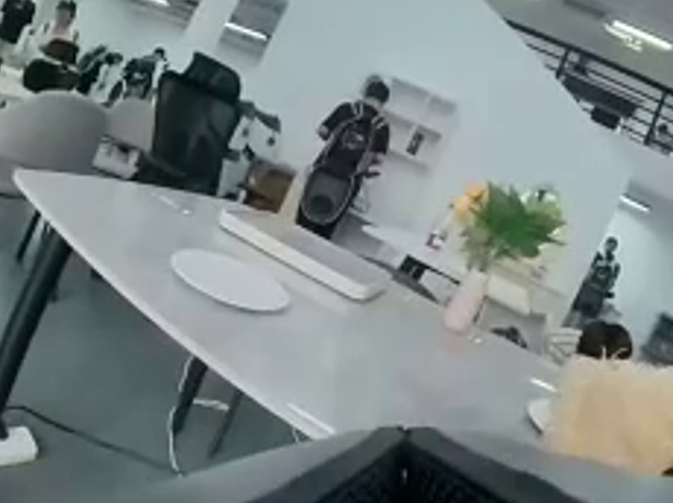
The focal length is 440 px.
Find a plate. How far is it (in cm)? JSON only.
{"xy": [235, 285], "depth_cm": 51.4}
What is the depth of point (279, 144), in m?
4.008
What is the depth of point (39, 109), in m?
1.040
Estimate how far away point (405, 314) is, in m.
0.763
